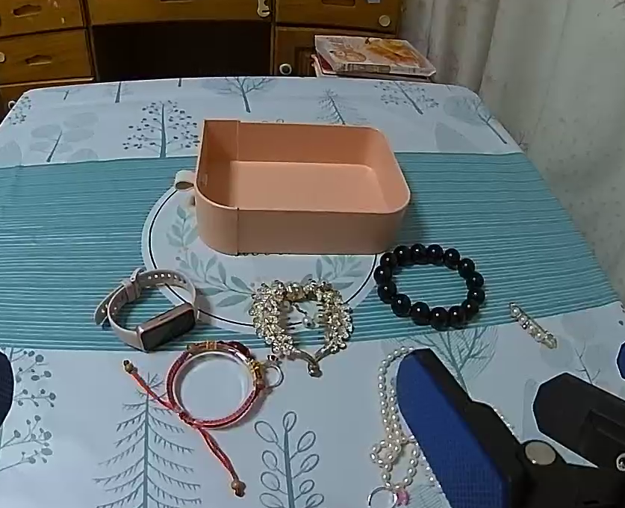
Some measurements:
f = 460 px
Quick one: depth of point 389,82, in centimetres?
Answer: Somewhere near 63.1cm.
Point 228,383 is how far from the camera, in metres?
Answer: Roughly 0.290m.
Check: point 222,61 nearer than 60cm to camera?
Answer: No
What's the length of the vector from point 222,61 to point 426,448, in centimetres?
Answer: Estimated: 140.8cm.
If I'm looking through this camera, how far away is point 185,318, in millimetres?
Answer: Maybe 302mm.
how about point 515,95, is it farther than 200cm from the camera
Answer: No
